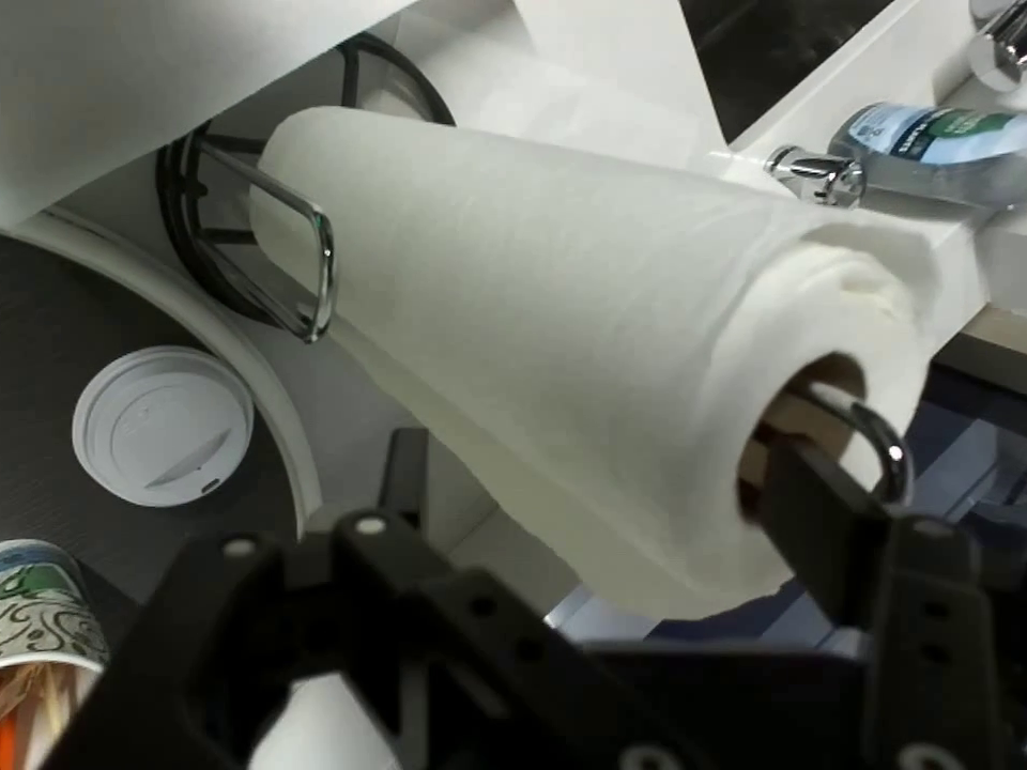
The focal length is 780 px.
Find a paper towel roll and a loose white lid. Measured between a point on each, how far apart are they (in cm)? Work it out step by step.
Paper towel roll: at (575, 288), depth ~ 19.5 cm
Loose white lid: at (164, 426), depth ~ 40.9 cm
Gap across the image ~ 18.6 cm
Depth gap = 40.9 - 19.5 = 21.4 cm
Straight-line distance = sqrt(gap across the image**2 + depth gap**2) = sqrt(18.6**2 + 21.4**2) = 28.4 cm
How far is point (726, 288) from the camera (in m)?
0.171
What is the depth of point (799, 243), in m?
0.172
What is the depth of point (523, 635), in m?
0.088
